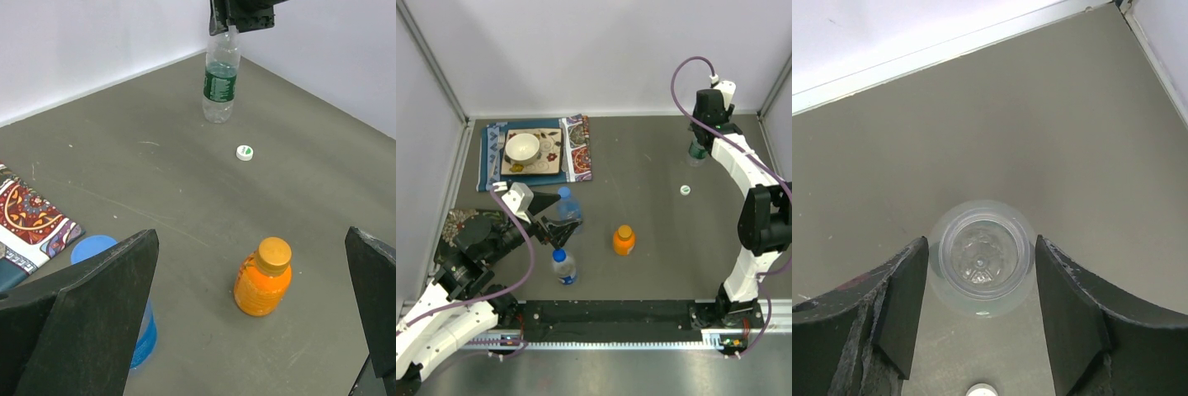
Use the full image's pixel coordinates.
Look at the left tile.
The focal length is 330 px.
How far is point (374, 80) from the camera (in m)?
0.77
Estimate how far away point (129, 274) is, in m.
0.12
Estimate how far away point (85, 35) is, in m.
0.66
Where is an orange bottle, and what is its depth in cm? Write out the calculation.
Position in the image: (261, 282)
Endpoints: (241, 264), (288, 288)
Size in the image = √((288 - 241)² + (288 - 264)²) = 53 px
True size ≈ 6.2 cm
Distance from the camera = focal length × true size / size in the image = 330 × 6.2 / 53 = 38.6 cm
